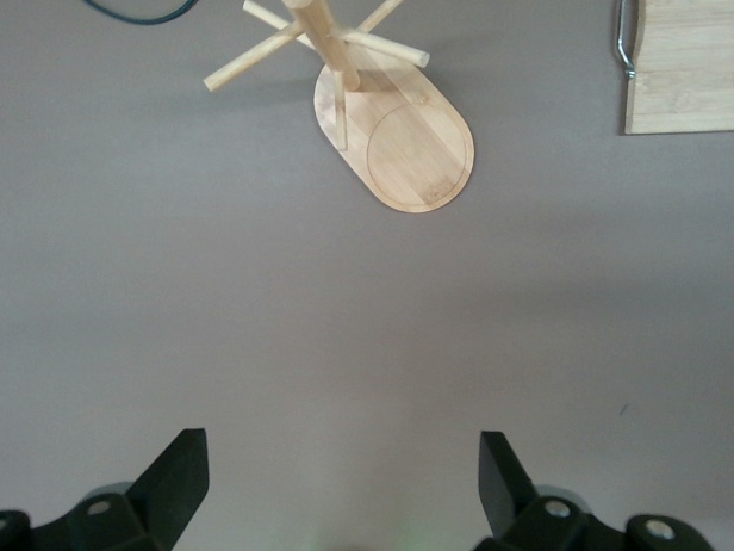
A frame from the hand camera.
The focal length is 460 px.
camera depth of the spot at pixel (x=536, y=36): 533 mm.
distance from the spot at pixel (x=291, y=432) to the spot at pixel (x=273, y=101): 446 mm.
depth to the spot at pixel (x=273, y=101): 568 mm.
